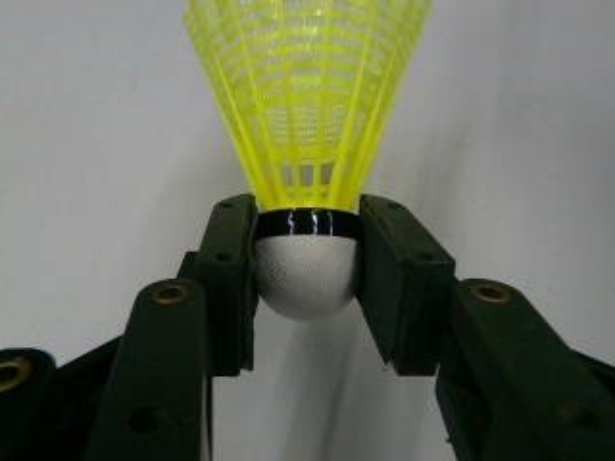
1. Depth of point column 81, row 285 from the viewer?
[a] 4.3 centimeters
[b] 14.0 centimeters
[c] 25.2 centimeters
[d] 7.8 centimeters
[b] 14.0 centimeters
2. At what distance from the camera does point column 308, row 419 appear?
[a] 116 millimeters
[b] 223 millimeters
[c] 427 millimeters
[a] 116 millimeters
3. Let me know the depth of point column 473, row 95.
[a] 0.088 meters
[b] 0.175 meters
[b] 0.175 meters
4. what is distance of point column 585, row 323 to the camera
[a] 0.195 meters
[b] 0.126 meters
[b] 0.126 meters
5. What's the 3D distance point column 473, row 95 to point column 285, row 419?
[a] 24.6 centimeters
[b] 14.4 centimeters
[b] 14.4 centimeters
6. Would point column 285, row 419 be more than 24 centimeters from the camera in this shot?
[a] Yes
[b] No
[b] No
